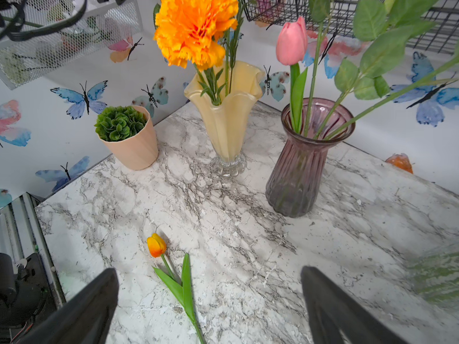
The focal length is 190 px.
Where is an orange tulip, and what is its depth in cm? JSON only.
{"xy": [157, 244], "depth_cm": 38.6}
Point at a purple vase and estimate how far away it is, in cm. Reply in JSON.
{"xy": [300, 166], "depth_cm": 31.5}
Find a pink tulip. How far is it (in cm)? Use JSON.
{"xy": [291, 42], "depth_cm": 21.6}
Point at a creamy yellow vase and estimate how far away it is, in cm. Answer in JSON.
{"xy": [225, 119], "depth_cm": 34.5}
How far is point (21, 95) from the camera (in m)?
0.45
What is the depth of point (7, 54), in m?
0.29
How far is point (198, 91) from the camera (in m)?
0.33
